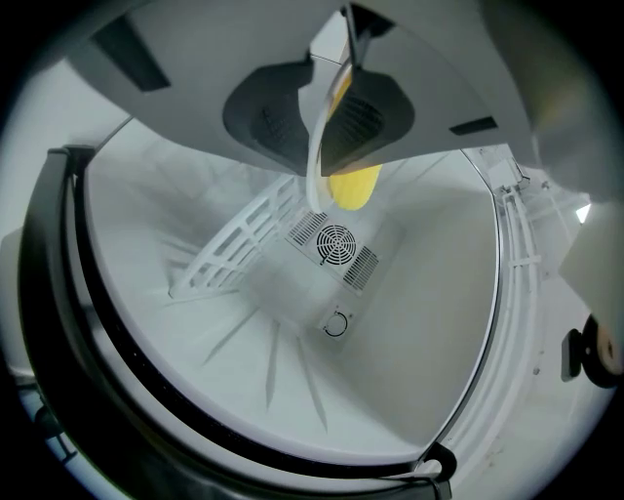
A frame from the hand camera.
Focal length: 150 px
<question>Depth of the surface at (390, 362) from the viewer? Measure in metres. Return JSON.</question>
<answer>{"estimate_m": 0.147}</answer>
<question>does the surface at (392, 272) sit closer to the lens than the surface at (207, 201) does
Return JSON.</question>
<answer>{"estimate": false}</answer>
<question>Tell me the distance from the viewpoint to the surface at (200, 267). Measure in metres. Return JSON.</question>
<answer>{"estimate_m": 0.086}</answer>
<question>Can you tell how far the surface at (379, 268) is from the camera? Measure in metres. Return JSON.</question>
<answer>{"estimate_m": 0.294}</answer>
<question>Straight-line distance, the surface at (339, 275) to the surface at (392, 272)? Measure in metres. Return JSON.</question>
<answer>{"estimate_m": 0.116}</answer>
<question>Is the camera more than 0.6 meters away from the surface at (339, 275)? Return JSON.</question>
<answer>{"estimate": false}</answer>
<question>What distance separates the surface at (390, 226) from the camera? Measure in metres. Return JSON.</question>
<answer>{"estimate_m": 0.326}</answer>
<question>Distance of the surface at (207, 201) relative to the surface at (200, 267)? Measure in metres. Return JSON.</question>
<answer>{"estimate_m": 0.216}</answer>
